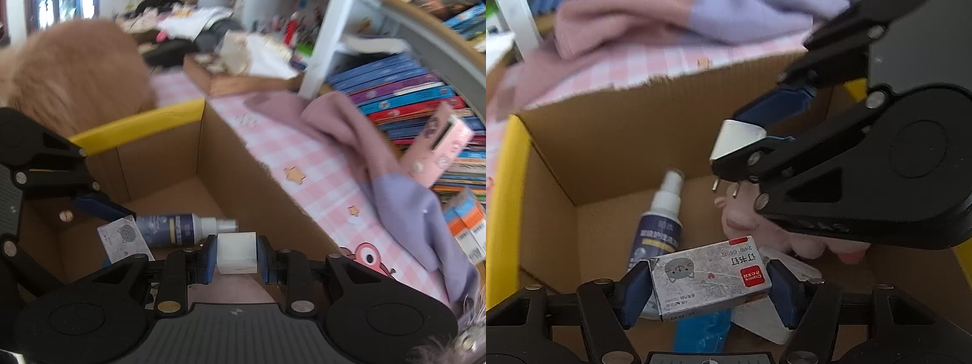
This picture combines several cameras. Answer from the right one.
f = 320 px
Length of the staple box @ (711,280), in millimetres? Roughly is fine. Approx. 51 mm.
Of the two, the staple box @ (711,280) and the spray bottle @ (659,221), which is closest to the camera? The staple box.
